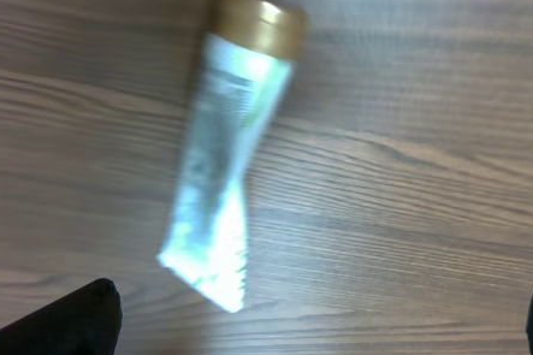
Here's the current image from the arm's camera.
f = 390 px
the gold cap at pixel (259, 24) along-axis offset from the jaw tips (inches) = 5
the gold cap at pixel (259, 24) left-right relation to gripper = left
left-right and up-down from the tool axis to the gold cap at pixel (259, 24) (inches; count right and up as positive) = [-1, 2]
